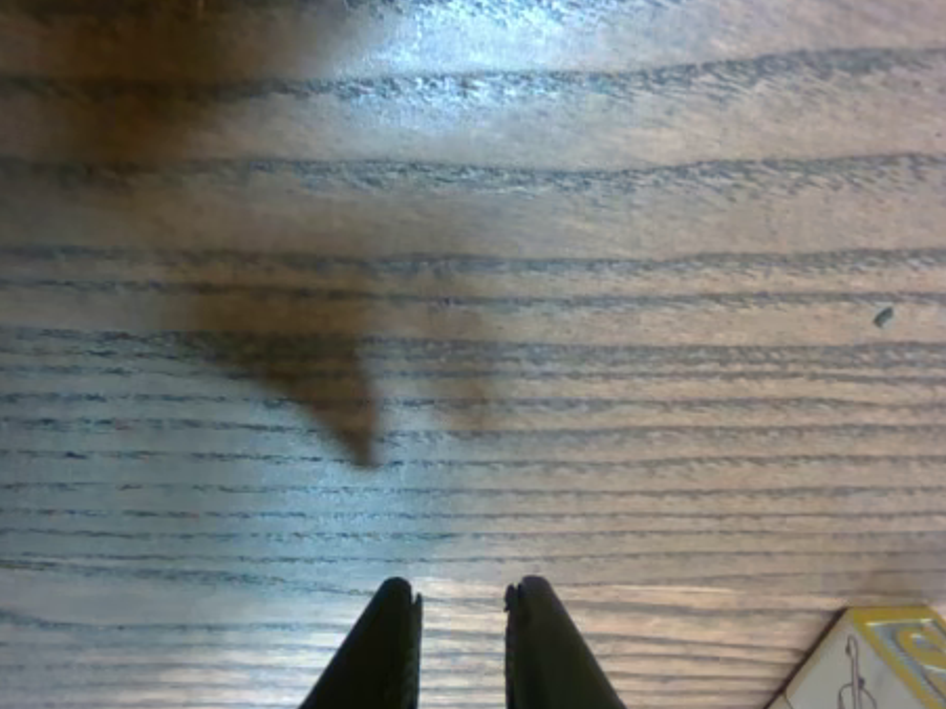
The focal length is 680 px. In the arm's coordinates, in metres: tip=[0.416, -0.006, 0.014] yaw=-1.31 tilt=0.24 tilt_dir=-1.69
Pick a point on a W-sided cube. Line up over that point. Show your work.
W-sided cube: pixel (896, 689)
Going straight down, the gripper lands at: (421, 511)
Error right in the image ≈ 0.099 m
Error up in the image ≈ -0.053 m
Image right, in the arm's axes = (cos(yaw), sin(yaw)) = (cos(-1.31), sin(-1.31)) = (0.258, -0.966)
Image up, in the arm's axes = (-sin(yaw), cos(yaw)) = (0.966, 0.258)
Move = error right × image right + error up × image up = 0.099 × (0.258, -0.966) + (-0.053) × (0.966, 0.258) = (-0.026, -0.109) m
New position = tip + move = (0.416, -0.006) + (-0.026, -0.109) = (0.390, -0.115) m
Length of the move = √((-0.026)² + (-0.109)²) = 0.112 m
Lined up to begin with (within 0.02 m)? 0.112 ≥ 0.02, so no
